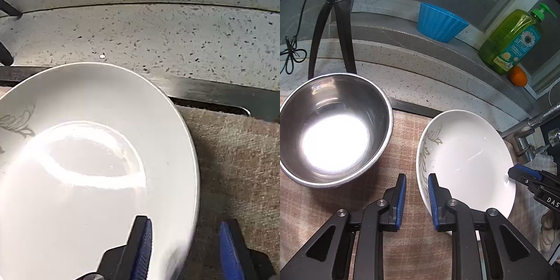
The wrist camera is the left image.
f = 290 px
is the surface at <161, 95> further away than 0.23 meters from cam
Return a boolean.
false
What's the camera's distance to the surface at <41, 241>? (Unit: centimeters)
I'd estimate 16.6 centimeters.
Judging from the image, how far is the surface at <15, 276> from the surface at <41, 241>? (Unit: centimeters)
Roughly 3.0 centimeters in a straight line.
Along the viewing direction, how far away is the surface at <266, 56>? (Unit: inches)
8.6 inches.
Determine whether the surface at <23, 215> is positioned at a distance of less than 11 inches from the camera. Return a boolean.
true
